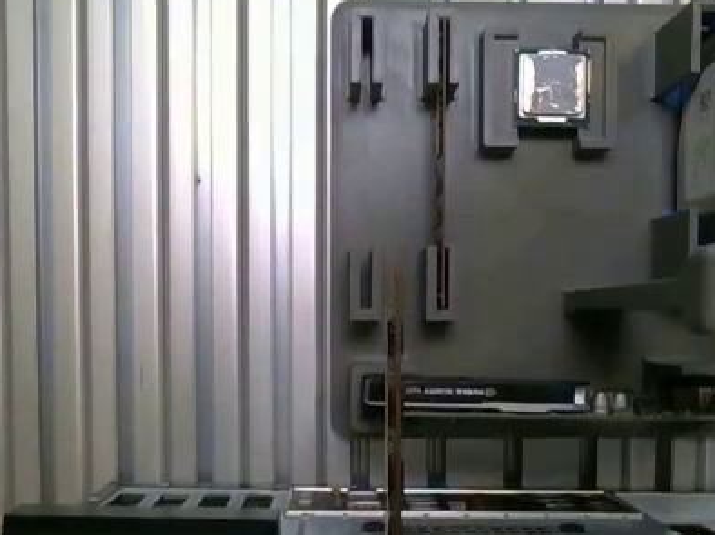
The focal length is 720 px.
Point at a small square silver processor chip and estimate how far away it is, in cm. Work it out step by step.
Location: (550, 73)
Edges: (552, 49), (552, 124)
Apparent size = 124 - 49 = 75 px
Actual size ≈ 3.5 cm
Depth = focal length · actual size / apparent size = 720 · 3.5 / 75 = 33.6 cm
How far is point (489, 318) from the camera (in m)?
0.36
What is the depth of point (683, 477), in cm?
37.1
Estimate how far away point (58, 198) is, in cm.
35.5
